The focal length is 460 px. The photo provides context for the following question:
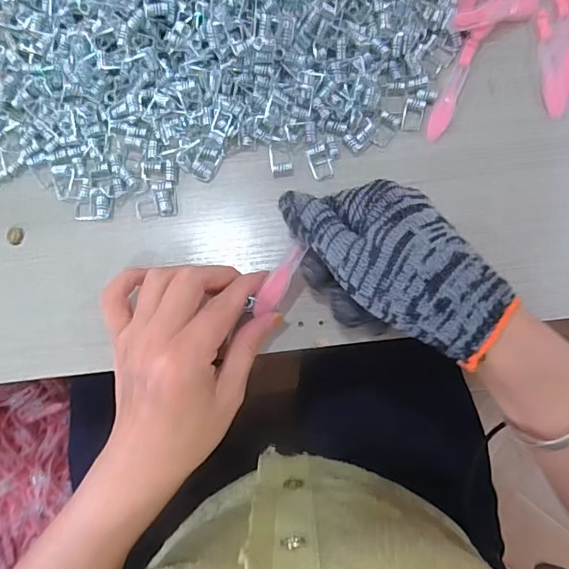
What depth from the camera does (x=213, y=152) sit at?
31.2cm

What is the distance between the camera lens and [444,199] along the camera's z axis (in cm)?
30.8

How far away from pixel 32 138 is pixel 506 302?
312 mm

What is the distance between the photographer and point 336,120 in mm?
310

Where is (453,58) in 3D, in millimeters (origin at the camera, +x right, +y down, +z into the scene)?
(118, -158, 320)

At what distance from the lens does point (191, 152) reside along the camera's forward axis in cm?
31.2

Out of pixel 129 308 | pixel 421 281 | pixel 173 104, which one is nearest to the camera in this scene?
pixel 421 281

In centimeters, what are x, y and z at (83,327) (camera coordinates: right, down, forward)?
(-13.2, 2.8, 30.6)

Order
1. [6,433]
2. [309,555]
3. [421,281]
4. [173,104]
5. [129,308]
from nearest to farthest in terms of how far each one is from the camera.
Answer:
[421,281] → [309,555] → [129,308] → [173,104] → [6,433]

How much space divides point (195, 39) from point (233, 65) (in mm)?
31

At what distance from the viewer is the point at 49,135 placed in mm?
314

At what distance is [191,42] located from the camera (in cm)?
30.3

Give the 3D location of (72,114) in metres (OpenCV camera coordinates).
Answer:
(-0.143, -0.115, 0.313)

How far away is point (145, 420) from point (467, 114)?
285mm

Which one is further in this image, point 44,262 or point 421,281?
point 44,262

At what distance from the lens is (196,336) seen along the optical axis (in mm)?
247

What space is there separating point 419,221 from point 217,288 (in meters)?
0.121

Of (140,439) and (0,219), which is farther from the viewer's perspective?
(0,219)

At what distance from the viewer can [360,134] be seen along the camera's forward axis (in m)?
0.311

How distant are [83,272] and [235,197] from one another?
11.3 cm

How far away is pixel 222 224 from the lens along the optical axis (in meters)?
0.313

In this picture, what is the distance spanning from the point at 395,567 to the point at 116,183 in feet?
0.909
